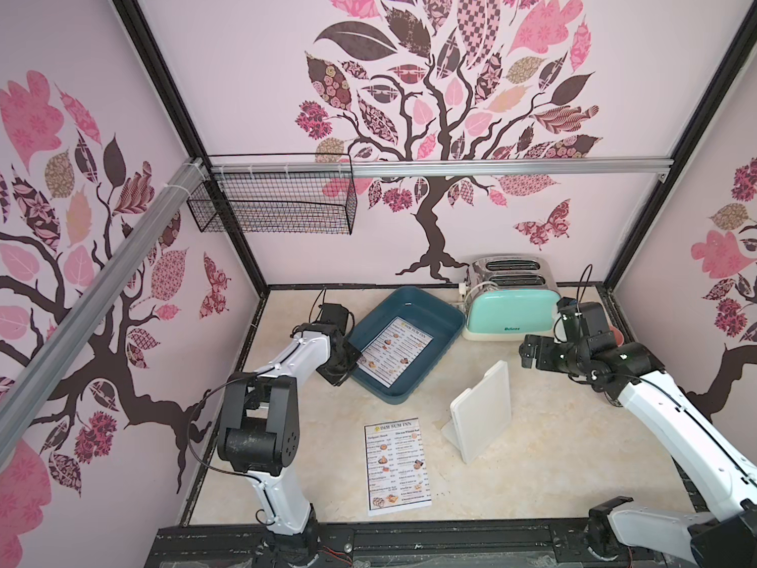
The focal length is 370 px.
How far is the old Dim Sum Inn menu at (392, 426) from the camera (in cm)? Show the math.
Opposite edges: (364, 424), (421, 429)
Actual size: about 14.3 cm
Apparent size = sqrt((421 - 364)^2 + (429 - 424)^2) = 57 px
Distance from the camera = focal length * actual size / apparent size = 370 * 14.3 / 57 = 92.8 cm
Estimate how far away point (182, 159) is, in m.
0.874
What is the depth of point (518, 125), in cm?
88.7
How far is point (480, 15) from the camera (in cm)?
72.2
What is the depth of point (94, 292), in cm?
60.6
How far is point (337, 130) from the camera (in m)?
0.886
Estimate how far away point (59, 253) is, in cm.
57.0
